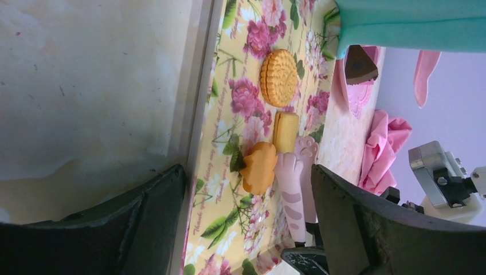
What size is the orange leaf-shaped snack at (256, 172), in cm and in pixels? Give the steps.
Actual size ≈ 4.2 cm
Edge pixels: (253, 194), (262, 142)
Size in pixels = √((262 − 253)² + (194 − 142)²) = 53 px
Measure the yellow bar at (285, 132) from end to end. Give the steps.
Actual size ≈ 3.8 cm
Edge pixels: (283, 152), (288, 112)
Size in pixels = √((288 − 283)² + (152 − 112)²) = 40 px
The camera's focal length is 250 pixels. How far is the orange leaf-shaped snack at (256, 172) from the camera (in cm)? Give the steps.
Distance from the camera = focal length × actual size ÷ size in pixels = 250 × 4.2 ÷ 53 = 19.8 cm
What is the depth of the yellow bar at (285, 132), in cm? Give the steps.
Distance from the camera = focal length × actual size ÷ size in pixels = 250 × 3.8 ÷ 40 = 23.8 cm
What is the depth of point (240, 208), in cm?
20.6
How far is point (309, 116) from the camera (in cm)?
29.9
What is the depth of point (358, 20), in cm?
27.3
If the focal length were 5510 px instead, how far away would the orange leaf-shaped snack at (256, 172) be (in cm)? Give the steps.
Distance from the camera = focal length × actual size ÷ size in pixels = 5510 × 4.2 ÷ 53 = 436.6 cm
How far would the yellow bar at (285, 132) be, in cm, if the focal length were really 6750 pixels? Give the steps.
Distance from the camera = focal length × actual size ÷ size in pixels = 6750 × 3.8 ÷ 40 = 641.2 cm
